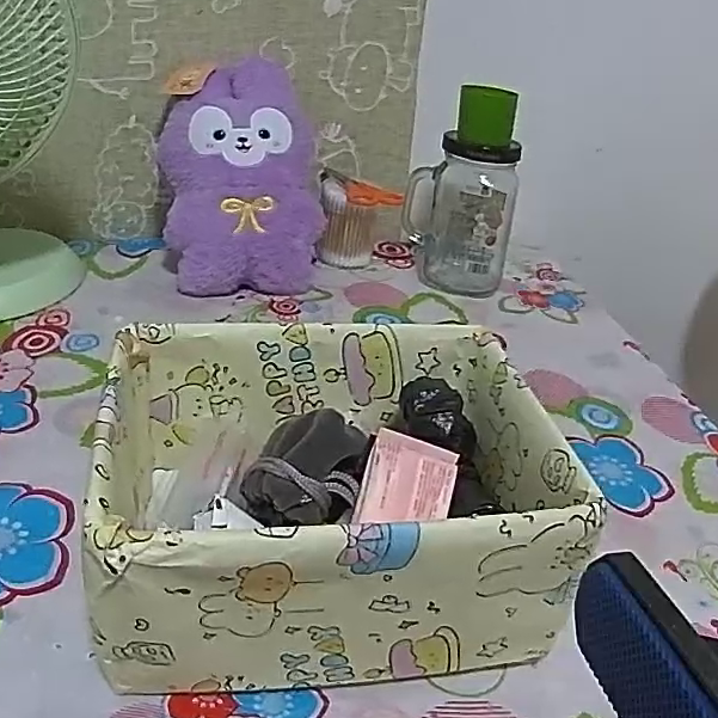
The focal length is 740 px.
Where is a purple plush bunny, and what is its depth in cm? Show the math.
Position in the image: (235, 146)
Edges: (173, 185), (310, 171)
Apparent size = √((310 - 173)² + (185 - 171)²) = 138 px
Actual size ≈ 12.1 cm
Distance from the camera = focal length × actual size / apparent size = 740 × 12.1 / 138 = 64.9 cm
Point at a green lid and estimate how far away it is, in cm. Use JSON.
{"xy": [488, 108], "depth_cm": 59.1}
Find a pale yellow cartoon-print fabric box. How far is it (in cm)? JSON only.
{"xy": [402, 599], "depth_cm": 25.9}
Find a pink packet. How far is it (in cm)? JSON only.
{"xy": [409, 474], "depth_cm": 30.6}
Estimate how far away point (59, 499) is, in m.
0.391
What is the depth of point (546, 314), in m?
0.636
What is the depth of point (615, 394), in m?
0.516
